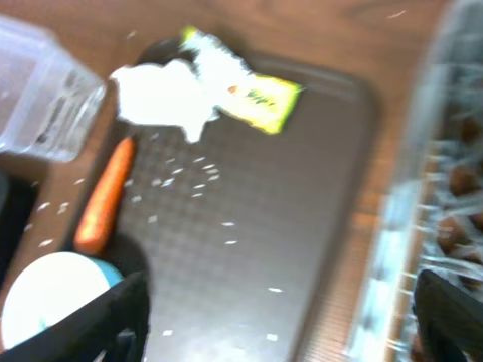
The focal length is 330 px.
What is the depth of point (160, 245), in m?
0.363
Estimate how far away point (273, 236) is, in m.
0.345
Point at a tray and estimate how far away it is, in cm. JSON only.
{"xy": [234, 227], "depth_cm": 35.3}
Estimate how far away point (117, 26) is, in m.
0.433
